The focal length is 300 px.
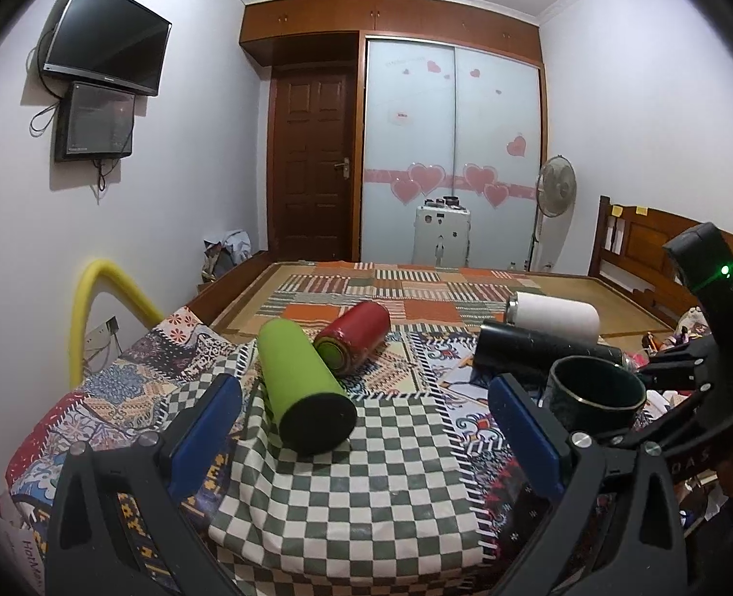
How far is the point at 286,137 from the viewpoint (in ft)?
8.24

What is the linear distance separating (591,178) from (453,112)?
1.12 meters

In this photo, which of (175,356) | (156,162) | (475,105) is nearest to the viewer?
(175,356)

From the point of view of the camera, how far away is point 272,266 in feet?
4.60

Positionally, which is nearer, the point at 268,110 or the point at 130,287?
the point at 130,287

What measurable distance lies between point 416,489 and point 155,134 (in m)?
1.71

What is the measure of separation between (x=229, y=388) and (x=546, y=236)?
240.5cm

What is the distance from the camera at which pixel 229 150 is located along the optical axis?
1.96 m

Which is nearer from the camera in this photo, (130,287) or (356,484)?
(356,484)

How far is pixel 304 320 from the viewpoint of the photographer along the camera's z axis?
88.6 centimetres

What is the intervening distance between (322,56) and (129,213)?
2.24m

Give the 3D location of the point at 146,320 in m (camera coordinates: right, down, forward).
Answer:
(-1.072, 0.117, 1.154)

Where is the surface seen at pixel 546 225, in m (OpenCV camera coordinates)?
(1.369, -0.543, 1.911)

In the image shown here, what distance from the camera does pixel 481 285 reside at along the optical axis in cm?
123.0

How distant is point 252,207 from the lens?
2617 mm

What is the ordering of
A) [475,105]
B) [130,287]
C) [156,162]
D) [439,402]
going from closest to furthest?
1. [439,402]
2. [130,287]
3. [156,162]
4. [475,105]

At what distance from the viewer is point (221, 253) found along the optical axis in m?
1.76

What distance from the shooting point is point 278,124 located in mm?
2458

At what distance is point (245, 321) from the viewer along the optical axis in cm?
86.1

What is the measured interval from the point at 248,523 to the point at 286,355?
0.16 metres

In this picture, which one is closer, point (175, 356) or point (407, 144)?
point (175, 356)

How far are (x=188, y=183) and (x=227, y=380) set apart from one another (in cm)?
187.2

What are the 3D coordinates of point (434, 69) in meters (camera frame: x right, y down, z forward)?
(0.525, -1.742, 1.739)
